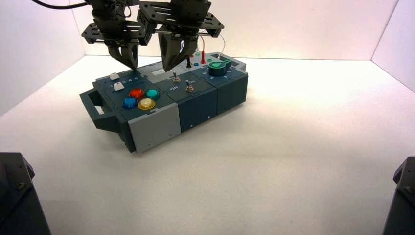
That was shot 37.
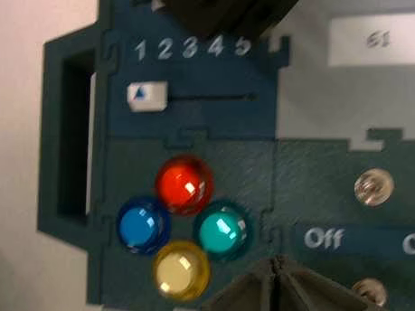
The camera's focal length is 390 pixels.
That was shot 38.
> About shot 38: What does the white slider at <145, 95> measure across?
0.021 m
